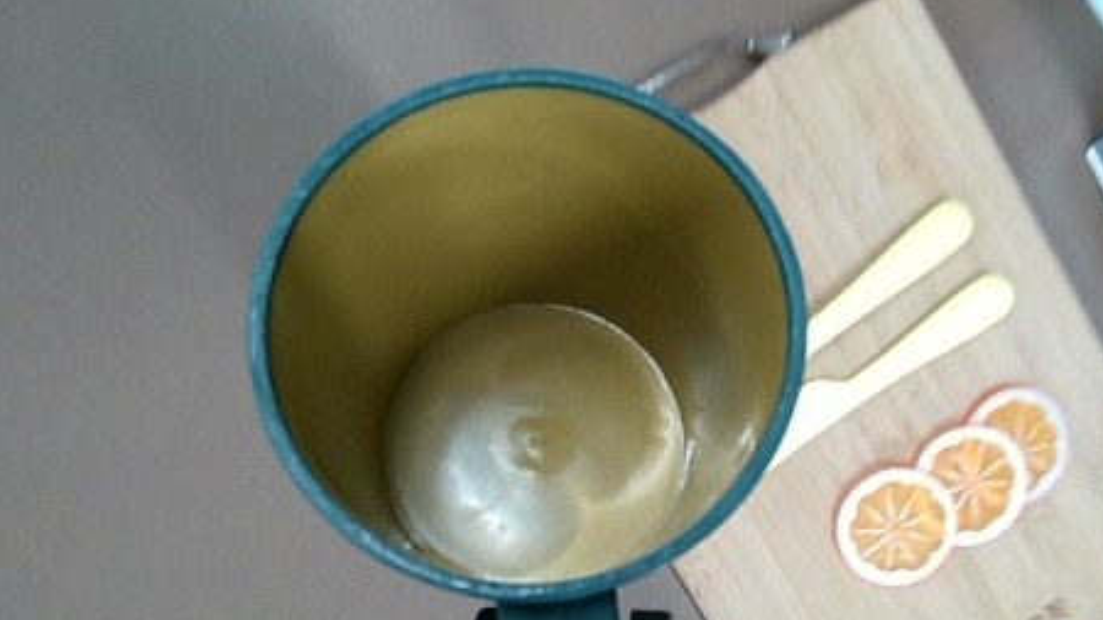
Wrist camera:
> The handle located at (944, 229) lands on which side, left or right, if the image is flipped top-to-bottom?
right
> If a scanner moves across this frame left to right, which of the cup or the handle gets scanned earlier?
the cup
